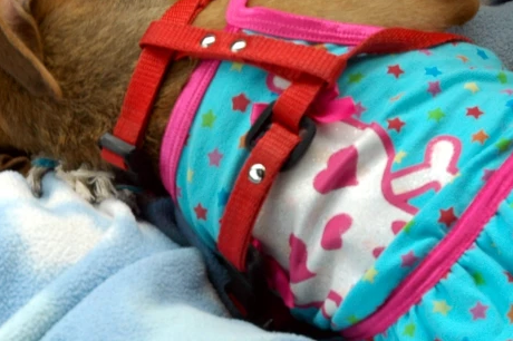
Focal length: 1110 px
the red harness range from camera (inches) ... 23
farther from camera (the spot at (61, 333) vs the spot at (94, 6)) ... spot at (94, 6)
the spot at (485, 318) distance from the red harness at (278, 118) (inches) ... 6
